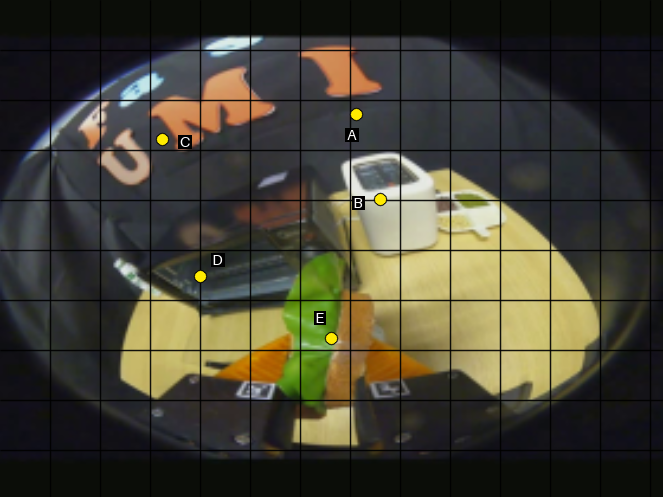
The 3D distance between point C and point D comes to 22.3 inches.
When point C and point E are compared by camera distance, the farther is point C.
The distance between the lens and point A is 20.9 inches.
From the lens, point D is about 18.2 inches away.
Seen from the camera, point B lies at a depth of 11.6 inches.
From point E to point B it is 9.4 inches.
